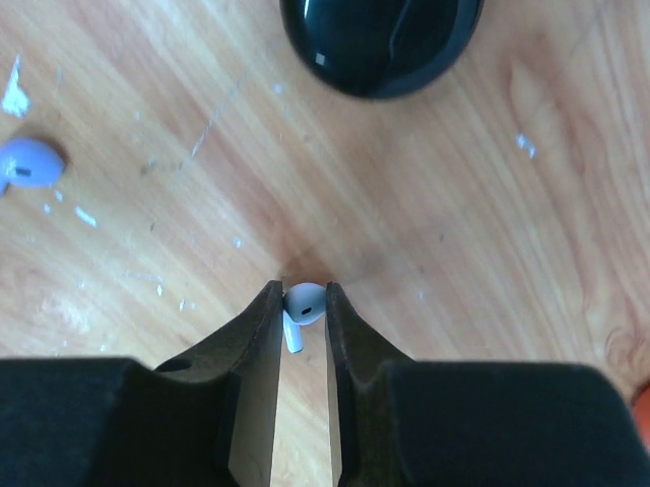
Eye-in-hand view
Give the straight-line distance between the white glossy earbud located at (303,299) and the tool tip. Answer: 0.004 meters.
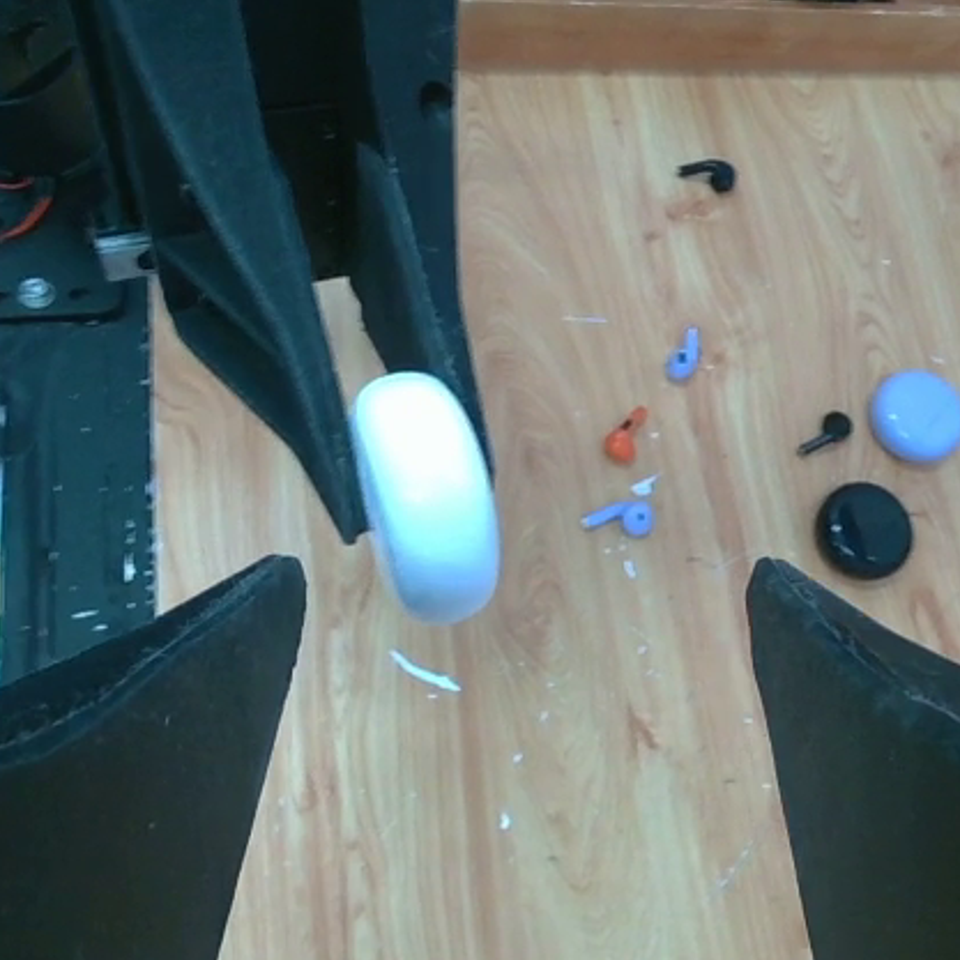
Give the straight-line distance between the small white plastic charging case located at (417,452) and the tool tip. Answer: 0.029 meters.
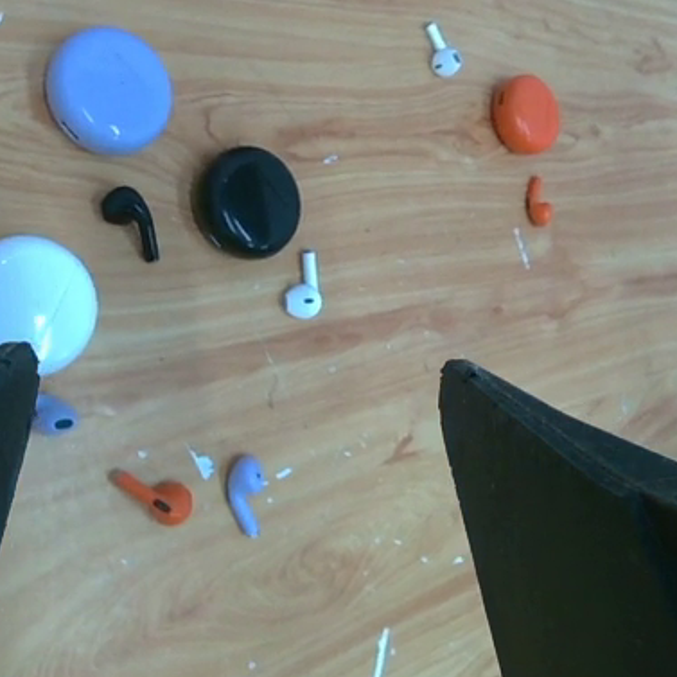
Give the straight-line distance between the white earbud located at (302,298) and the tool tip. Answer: 0.170 meters.
